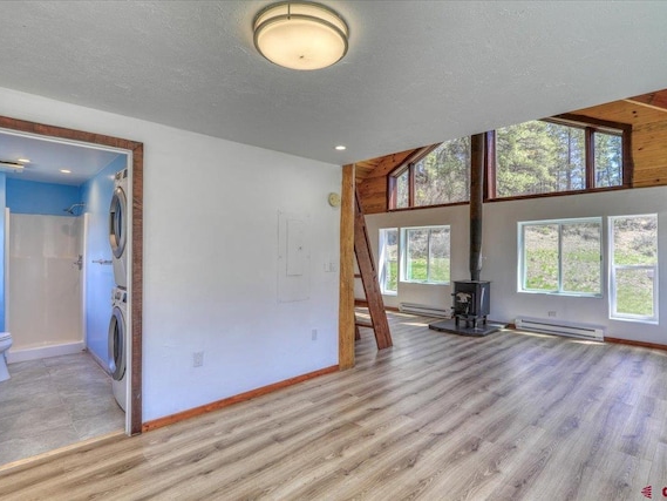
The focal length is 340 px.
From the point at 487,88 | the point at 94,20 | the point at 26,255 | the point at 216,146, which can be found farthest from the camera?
the point at 26,255

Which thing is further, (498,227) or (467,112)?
(498,227)

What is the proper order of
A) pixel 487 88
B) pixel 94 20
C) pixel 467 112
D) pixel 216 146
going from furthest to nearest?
pixel 216 146 → pixel 467 112 → pixel 487 88 → pixel 94 20

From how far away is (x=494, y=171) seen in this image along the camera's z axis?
6561 millimetres

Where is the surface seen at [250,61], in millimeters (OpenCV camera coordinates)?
(-421, -958, 1735)

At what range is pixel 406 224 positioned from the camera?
7.84m

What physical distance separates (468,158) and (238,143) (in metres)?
5.44

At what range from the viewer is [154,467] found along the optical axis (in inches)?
83.6

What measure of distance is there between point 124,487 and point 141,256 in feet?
4.75

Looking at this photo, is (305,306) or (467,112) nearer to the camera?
(467,112)

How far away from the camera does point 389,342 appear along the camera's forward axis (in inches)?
197

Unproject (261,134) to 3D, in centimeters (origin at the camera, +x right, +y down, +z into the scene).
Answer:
(-60, -98, 287)

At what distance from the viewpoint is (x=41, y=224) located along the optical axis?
452cm

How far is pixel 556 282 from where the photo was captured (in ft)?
18.9

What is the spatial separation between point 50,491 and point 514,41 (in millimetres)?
3313

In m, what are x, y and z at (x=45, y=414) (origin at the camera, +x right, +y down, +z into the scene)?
(-2.30, 1.31, 2.76)

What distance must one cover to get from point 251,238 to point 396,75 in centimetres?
195

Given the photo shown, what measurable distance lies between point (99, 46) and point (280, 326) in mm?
2576

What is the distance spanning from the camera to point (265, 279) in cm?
332

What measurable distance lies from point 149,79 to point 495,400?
3.62m

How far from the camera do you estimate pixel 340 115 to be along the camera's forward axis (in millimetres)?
2443

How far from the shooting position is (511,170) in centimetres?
634

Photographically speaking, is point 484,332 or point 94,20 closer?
point 94,20
